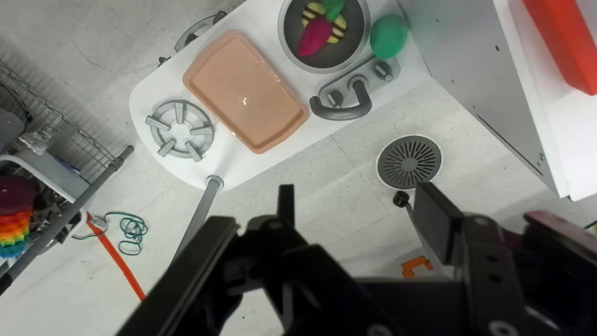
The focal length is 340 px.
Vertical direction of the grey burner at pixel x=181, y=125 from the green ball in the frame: down
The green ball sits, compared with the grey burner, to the right in the photo.
